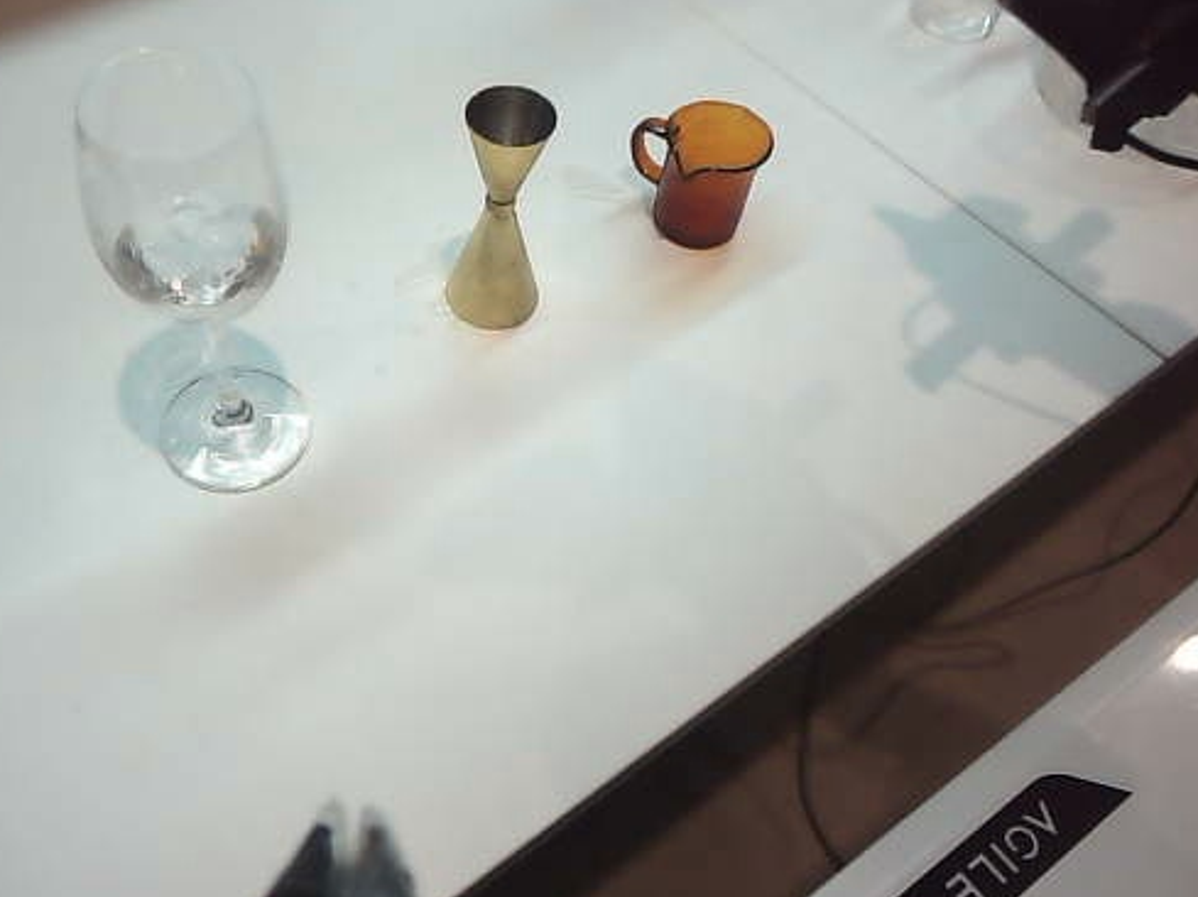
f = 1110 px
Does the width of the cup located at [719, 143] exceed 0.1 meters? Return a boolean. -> False
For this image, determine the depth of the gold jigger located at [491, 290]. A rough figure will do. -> 59 centimeters, roughly.
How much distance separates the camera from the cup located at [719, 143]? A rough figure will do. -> Roughly 62 centimeters.
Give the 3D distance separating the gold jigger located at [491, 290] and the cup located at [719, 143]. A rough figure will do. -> Around 15 centimeters, point to point.
